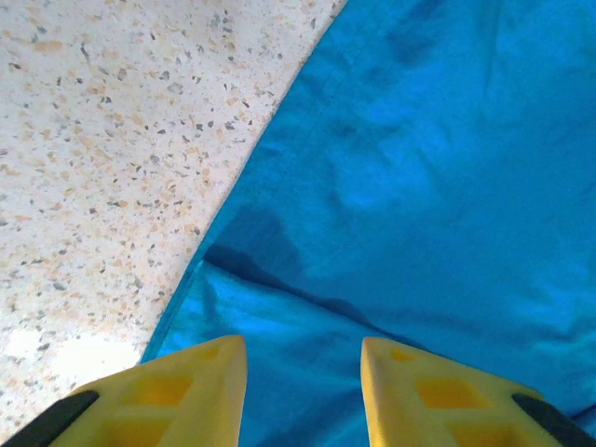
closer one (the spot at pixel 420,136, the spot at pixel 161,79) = The spot at pixel 161,79
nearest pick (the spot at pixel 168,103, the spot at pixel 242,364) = The spot at pixel 242,364
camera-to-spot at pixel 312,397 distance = 21cm
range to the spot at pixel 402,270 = 21cm
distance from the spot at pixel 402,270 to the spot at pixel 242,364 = 15cm
